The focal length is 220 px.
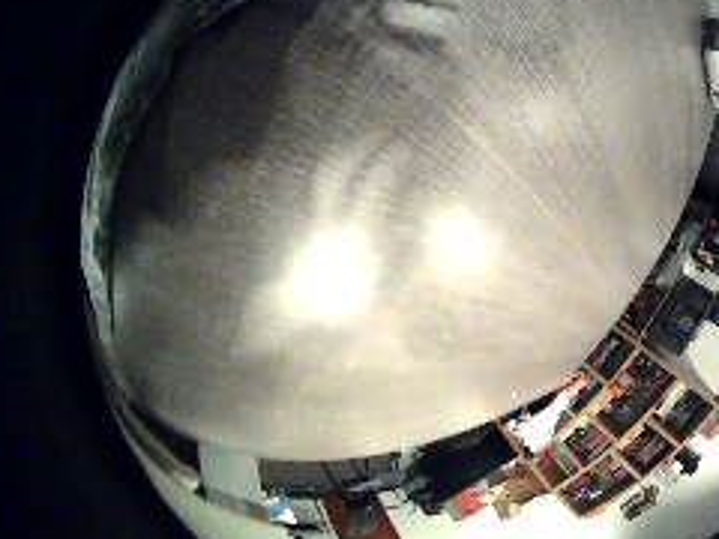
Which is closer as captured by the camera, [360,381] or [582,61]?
[582,61]

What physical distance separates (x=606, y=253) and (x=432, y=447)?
2.869 m

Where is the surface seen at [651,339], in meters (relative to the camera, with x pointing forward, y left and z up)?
(0.623, -1.922, -0.640)

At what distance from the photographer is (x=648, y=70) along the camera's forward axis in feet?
0.083

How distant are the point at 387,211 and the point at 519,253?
8.3 cm

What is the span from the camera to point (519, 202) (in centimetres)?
9.0

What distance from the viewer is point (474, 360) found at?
15.7 cm

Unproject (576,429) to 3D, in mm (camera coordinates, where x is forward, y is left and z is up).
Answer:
(990, -1453, -1405)

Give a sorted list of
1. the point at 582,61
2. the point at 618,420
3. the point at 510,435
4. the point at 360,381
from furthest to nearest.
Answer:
the point at 510,435
the point at 618,420
the point at 360,381
the point at 582,61

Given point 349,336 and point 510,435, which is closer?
point 349,336

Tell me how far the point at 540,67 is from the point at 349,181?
100 mm

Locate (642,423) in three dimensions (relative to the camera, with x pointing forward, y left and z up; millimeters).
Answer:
(489, -1604, -1208)

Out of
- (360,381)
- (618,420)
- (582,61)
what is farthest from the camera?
(618,420)

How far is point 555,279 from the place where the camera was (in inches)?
4.94

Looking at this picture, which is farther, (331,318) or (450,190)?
(331,318)

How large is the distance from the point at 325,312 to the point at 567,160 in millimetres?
153

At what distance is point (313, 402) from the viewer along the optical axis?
150 millimetres

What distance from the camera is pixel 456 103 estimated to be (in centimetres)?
6.8

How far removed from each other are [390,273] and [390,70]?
8.2cm

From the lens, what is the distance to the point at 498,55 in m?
0.055

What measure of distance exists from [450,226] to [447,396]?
16.2 cm

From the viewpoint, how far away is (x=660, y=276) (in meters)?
0.636

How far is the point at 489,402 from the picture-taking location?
0.215m
